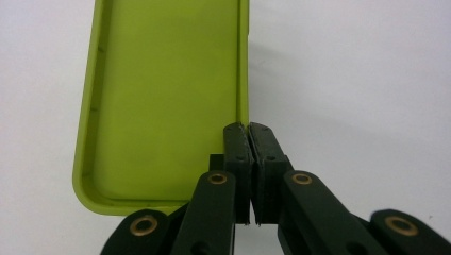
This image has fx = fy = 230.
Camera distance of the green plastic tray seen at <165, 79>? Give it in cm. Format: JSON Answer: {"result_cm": 12.2}
